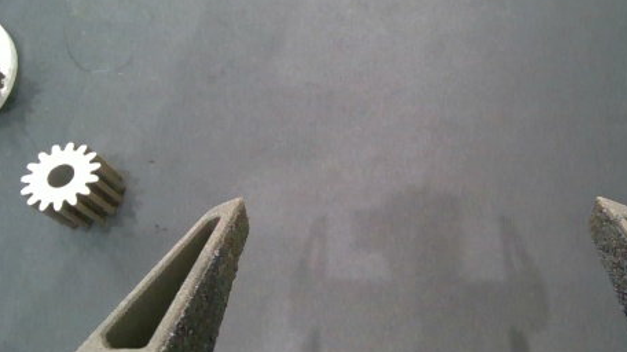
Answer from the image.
gripper aperture needed for the small gear @ (73, 189)? A rough figure will do. 5 cm.
